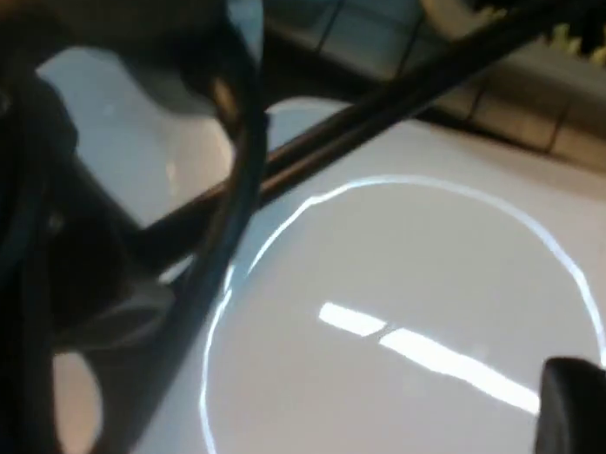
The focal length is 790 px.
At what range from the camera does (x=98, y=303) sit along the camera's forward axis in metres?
0.19

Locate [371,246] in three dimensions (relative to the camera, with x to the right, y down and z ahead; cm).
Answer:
(3.6, 1.0, 40.8)

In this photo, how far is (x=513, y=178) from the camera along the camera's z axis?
41.1 centimetres

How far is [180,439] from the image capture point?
37.7cm

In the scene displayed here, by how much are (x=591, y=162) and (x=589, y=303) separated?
0.272 ft

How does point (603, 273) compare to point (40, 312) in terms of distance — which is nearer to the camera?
point (40, 312)

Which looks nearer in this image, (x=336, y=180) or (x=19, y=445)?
(x=19, y=445)

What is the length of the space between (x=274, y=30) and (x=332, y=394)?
0.663 ft

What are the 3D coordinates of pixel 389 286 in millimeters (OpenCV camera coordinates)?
(44, 30, 402)

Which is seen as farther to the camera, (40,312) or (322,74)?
(322,74)

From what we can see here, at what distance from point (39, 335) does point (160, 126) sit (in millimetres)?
263

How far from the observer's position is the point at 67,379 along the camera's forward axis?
14.70 inches

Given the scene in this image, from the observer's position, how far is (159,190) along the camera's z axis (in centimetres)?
41.5

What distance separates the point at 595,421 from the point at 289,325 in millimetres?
309

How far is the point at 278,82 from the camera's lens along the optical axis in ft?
1.44

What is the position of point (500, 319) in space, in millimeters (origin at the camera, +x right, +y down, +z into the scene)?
(100, 47, 396)

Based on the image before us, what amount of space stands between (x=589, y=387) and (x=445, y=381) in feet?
0.98

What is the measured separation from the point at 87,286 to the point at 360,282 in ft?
0.75

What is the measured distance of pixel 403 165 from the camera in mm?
416

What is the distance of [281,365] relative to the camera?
390 mm

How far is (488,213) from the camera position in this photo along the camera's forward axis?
1.348 ft
